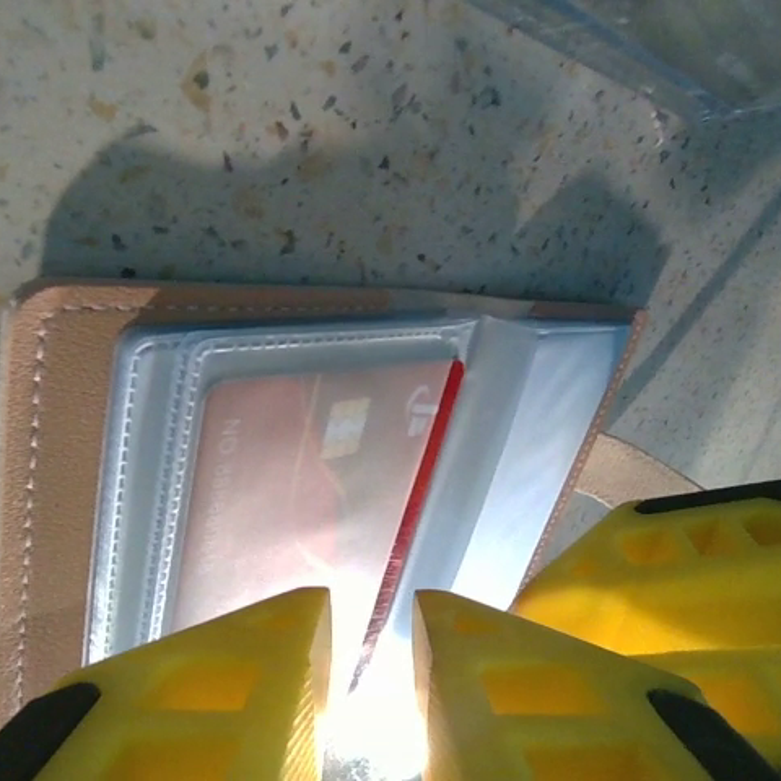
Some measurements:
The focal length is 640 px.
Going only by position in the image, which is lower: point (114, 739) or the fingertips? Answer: Point (114, 739) is lower in the image.
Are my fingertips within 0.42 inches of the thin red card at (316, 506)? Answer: no
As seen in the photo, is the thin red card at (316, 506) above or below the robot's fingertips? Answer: The thin red card at (316, 506) appears above the robot's fingertips in the photo.
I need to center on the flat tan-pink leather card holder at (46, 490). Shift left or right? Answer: The flat tan-pink leather card holder at (46, 490)? left.
